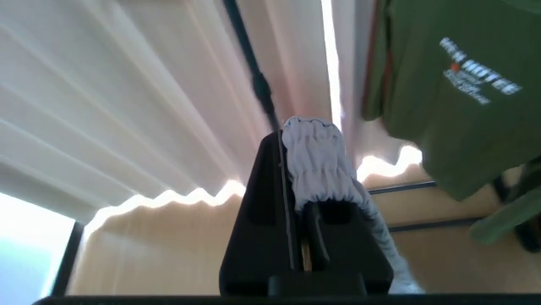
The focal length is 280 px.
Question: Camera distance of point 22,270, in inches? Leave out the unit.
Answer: 47.6

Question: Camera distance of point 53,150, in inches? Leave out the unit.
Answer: 39.9

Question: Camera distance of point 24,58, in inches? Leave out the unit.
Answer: 26.4

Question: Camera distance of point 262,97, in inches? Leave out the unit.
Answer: 21.5

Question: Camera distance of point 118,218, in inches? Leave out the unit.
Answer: 60.8

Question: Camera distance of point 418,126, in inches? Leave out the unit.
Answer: 28.8

